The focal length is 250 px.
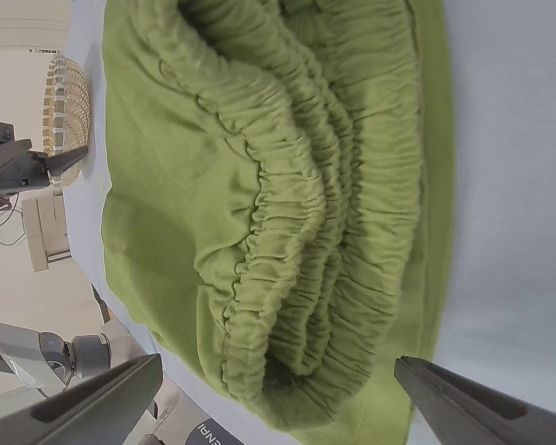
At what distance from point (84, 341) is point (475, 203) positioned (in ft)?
1.869

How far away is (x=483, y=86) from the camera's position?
67mm

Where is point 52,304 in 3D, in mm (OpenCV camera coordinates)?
(-2859, 994, 2453)

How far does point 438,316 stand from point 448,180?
0.170 ft

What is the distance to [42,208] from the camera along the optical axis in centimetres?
224.3

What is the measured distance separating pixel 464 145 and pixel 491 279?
0.048 m

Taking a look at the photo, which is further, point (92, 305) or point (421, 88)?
point (92, 305)

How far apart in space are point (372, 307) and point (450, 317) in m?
0.035

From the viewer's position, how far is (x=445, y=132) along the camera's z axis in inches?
3.05

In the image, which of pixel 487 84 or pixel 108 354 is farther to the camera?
pixel 108 354

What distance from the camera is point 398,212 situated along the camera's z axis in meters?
0.079

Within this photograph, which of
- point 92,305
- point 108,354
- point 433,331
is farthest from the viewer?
point 92,305

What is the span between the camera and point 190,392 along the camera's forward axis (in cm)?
26.3

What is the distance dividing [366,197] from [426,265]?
0.115 feet

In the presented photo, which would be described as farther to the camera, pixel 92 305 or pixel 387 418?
pixel 92 305

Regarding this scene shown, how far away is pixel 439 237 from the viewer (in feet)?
0.273

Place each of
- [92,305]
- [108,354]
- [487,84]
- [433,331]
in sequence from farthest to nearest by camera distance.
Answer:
[92,305] > [108,354] > [433,331] > [487,84]

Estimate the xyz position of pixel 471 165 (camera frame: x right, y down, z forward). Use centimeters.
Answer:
(6.6, -2.0, 7.4)

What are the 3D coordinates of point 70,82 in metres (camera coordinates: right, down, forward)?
(-0.354, -0.246, 0.330)

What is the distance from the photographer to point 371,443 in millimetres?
95

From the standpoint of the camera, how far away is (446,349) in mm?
85

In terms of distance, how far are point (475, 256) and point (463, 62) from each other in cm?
6.8

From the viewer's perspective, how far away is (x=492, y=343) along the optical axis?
0.072 metres
